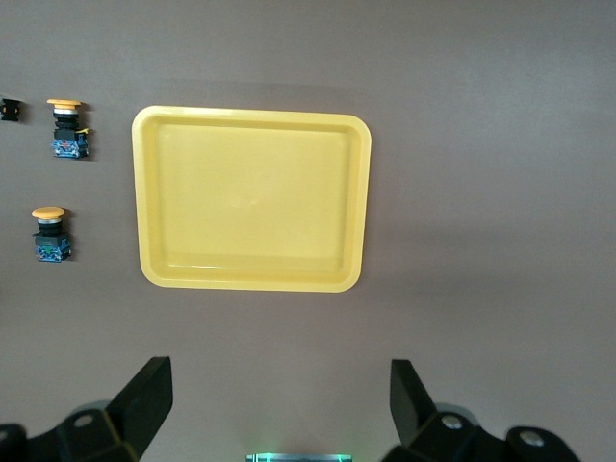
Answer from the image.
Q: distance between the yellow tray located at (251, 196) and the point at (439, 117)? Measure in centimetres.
30.3 centimetres.
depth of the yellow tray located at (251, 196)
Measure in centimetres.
56.8 centimetres.
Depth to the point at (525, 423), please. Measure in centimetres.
68.1 centimetres.
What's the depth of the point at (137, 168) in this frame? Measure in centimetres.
52.6 centimetres.
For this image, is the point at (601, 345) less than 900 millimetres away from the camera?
Yes.
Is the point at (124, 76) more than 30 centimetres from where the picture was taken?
Yes.
